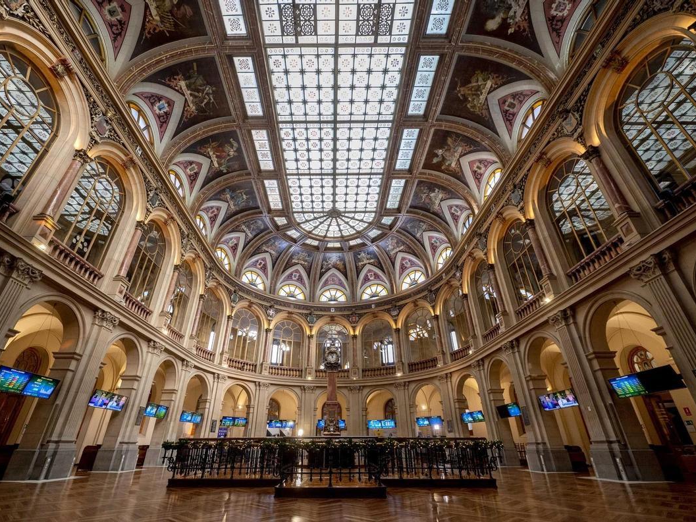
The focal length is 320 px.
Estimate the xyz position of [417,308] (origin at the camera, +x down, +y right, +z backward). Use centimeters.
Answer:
(354, 508, -2457)

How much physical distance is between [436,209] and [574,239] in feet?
33.8

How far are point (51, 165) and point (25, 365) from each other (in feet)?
33.5

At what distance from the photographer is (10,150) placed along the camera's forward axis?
822cm

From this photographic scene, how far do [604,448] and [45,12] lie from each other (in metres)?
19.8

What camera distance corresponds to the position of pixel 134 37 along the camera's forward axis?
38.5ft

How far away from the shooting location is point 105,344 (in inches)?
431

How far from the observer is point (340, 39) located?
44.7 feet

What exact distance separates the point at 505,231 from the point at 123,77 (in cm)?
1747

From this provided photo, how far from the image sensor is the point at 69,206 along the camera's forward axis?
10.5 m

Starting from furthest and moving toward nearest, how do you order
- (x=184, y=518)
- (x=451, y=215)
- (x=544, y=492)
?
1. (x=451, y=215)
2. (x=544, y=492)
3. (x=184, y=518)

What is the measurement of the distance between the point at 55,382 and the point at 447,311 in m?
20.0

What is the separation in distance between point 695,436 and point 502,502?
11.2 metres

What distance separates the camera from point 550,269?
12.6 metres

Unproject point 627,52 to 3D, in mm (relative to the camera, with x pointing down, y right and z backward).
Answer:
(-5880, 7813, -9582)

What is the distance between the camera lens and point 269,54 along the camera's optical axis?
13885 mm

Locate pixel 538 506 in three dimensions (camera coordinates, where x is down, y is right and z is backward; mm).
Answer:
(4360, 3353, -5954)

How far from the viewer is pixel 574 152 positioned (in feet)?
38.4

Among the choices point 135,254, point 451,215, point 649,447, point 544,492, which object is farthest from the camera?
point 451,215

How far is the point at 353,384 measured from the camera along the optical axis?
24111 mm

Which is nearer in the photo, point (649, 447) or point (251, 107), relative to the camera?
point (649, 447)

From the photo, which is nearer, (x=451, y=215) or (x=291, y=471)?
(x=291, y=471)

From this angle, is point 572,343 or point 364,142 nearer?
point 572,343
